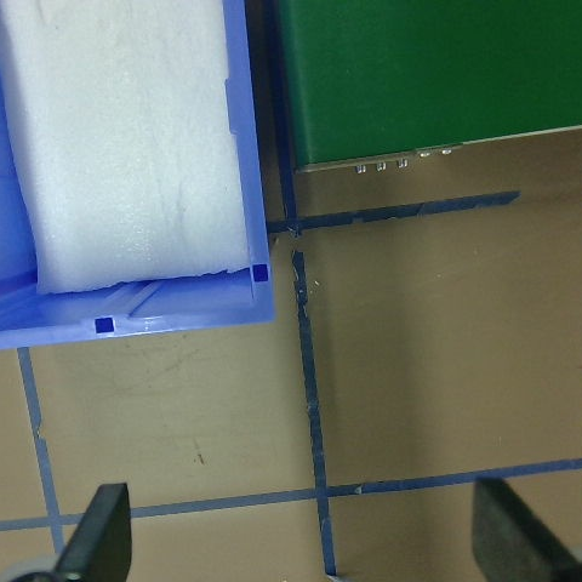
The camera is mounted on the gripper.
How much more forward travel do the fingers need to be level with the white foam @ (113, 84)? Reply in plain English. Around 25.4 cm forward.
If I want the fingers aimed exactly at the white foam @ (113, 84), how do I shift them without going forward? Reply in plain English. The offset is 11.2 cm left and 17.6 cm up.
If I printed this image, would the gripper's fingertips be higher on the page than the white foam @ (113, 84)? No.
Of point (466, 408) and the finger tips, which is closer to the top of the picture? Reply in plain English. Point (466, 408) is nearer the top of the picture than the finger tips.
